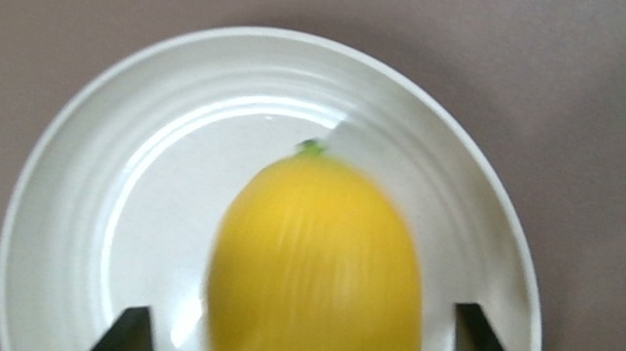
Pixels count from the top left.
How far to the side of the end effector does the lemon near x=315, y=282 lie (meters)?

0.003 right

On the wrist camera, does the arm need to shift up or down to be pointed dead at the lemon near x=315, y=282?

up

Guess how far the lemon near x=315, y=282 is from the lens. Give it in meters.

0.159

